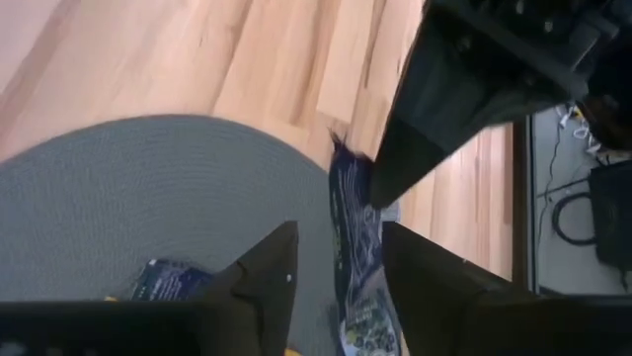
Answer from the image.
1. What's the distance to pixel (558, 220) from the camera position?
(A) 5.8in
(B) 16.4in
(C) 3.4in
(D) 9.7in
B
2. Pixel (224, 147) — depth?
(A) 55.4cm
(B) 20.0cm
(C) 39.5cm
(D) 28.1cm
D
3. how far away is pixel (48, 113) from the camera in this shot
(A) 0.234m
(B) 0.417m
A
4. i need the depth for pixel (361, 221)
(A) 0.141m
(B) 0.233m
A
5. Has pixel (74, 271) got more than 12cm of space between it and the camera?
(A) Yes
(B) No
A
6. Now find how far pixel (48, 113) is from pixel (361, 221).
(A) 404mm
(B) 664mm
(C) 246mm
C
